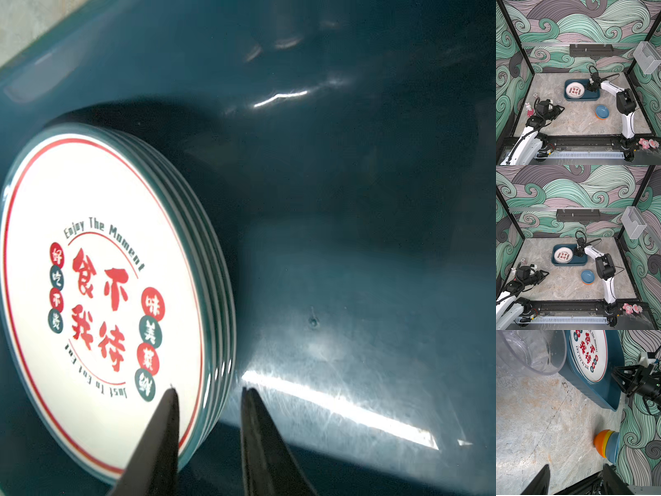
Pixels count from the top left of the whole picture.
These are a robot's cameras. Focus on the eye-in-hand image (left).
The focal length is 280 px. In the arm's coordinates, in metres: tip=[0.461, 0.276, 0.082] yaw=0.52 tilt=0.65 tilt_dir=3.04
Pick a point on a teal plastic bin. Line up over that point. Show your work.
Teal plastic bin: pixel (359, 215)
Where the gripper would land: (270, 330)
Gap right in the picture ≈ 0.039 m
Gap up in the picture ≈ 0.058 m
Picture right, in the arm's axes = (cos(yaw), sin(yaw)) = (cos(0.52), sin(0.52)) = (0.868, 0.497)
Picture up, in the arm's axes = (-sin(yaw), cos(yaw)) = (-0.497, 0.868)
Move = gap right × picture right + gap up × picture up = 0.039 × (0.868, 0.497) + 0.058 × (-0.497, 0.868) = (0.005, 0.070) m
Goal = tip + move = (0.461, 0.276) + (0.005, 0.070) = (0.466, 0.346) m
Length of the move = √(0.005² + 0.070²) = 0.070 m
Lined up already (within 0.02 m)? 0.070 ≥ 0.02, so no
